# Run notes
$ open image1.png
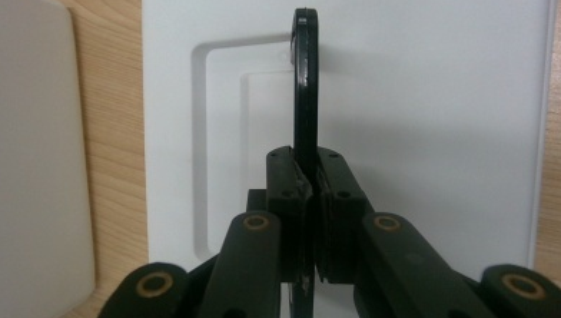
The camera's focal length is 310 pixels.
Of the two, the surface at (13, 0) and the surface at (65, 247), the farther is the surface at (65, 247).
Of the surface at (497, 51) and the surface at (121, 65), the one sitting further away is the surface at (121, 65).
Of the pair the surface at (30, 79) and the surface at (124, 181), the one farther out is the surface at (124, 181).
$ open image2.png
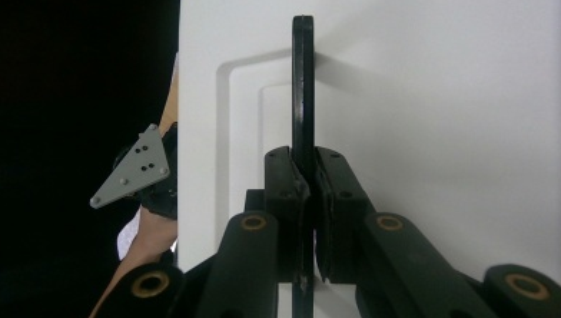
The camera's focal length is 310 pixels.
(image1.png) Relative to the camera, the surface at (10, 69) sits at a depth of 17 cm.
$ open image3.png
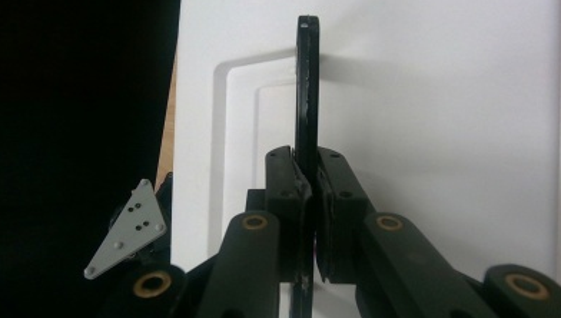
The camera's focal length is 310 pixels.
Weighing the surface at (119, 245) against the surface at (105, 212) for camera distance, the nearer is the surface at (119, 245).
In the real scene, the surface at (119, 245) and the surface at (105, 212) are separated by 79 cm, point to point.
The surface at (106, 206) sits 94 cm from the camera.
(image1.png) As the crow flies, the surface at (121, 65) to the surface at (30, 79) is 5 cm.
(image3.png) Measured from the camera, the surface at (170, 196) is 34 cm away.
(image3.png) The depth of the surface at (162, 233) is 27 cm.
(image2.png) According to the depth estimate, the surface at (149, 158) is 29 cm from the camera.
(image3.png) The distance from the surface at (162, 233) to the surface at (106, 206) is 79 cm.
